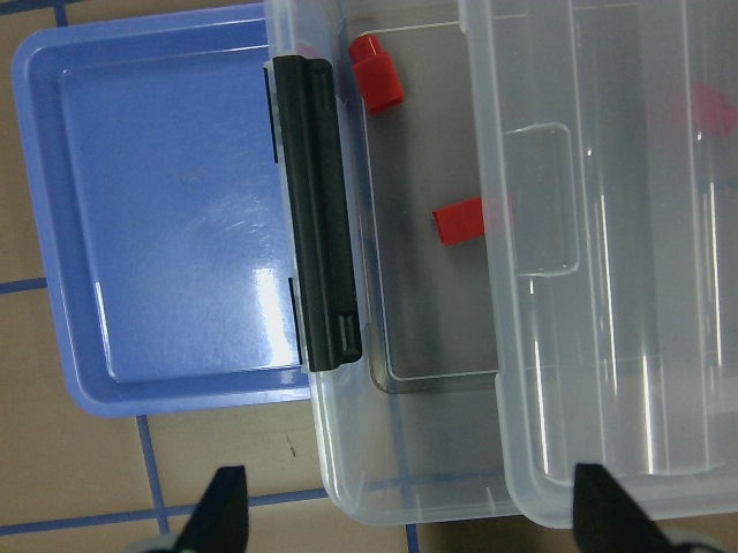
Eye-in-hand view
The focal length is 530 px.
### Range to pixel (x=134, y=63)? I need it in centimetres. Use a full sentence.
Pixel (x=134, y=63) is at a depth of 46.3 cm.

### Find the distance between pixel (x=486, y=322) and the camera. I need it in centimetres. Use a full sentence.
The distance from the camera to pixel (x=486, y=322) is 48.4 cm.

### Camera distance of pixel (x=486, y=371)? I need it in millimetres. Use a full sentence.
Along the camera's viewing axis, pixel (x=486, y=371) is 489 mm out.

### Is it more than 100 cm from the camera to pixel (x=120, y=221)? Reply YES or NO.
NO.

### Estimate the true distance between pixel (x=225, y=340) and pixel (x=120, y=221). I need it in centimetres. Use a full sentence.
Measured point to point, pixel (x=225, y=340) and pixel (x=120, y=221) are 14.2 cm apart.

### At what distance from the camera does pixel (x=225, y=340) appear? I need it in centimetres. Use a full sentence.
Seen from the camera, pixel (x=225, y=340) lies at a depth of 49.2 cm.

